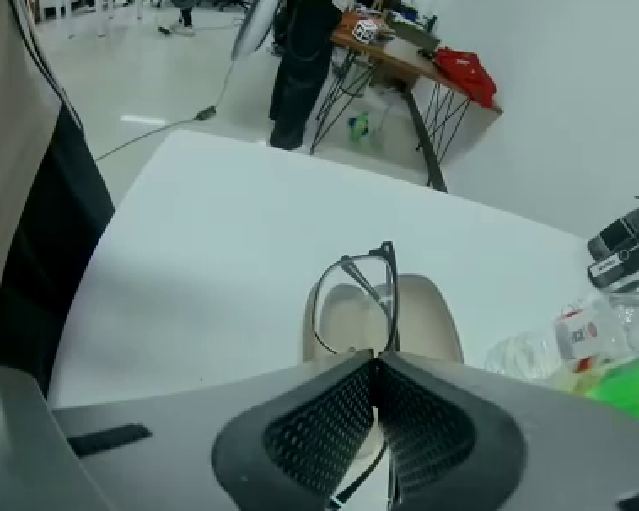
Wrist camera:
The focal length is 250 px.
(1) For this image, determine the depth of the spot at pixel (201, 66).
a. 75cm
b. 178cm
c. 116cm
d. 274cm
Solution: b
(2) How much distance separates the camera from the spot at pixel (461, 127)?
a. 142cm
b. 293cm
c. 605cm
Solution: a
(3) Camera-to-spot at pixel (179, 31) range?
a. 206cm
b. 98cm
c. 47cm
Solution: a
(4) Say the depth of the spot at pixel (267, 21).
a. 90cm
b. 170cm
c. 324cm
d. 47cm
Solution: a
